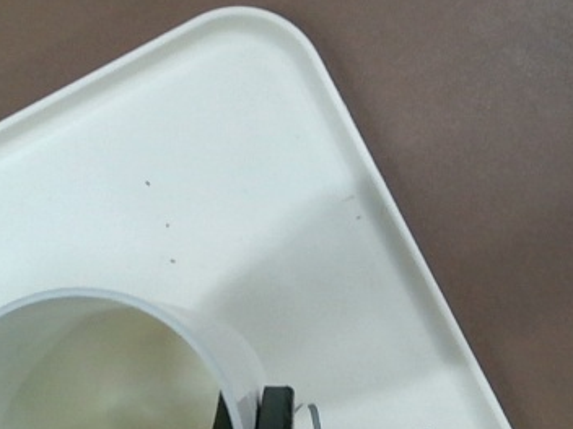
The range from the camera to the spot at (342, 200) is 243 mm.
Relative to the camera, the spot at (160, 54) sits at a depth of 242 mm.
The z-distance from the camera to the spot at (235, 111) is 244 mm.
